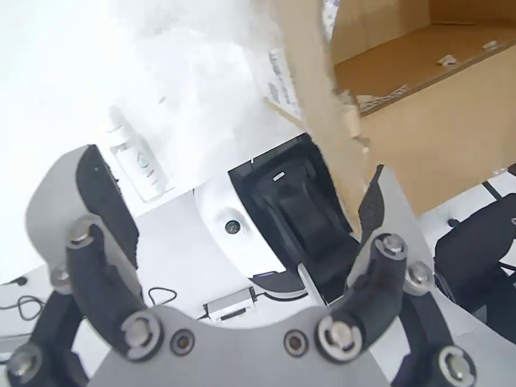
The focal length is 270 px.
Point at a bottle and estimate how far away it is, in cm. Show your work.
Pixel: (133, 154)
Opposite edges: (108, 113), (158, 196)
Apparent span = sqrt((158 - 108)^2 + (196 - 113)^2) = 97 px
Physical span ≈ 13.3 cm
Depth = focal length * physical span / apparent span = 270 * 13.3 / 97 = 37.0 cm
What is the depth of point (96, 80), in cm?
33.9
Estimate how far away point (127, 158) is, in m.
0.354
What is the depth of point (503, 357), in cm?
31.0
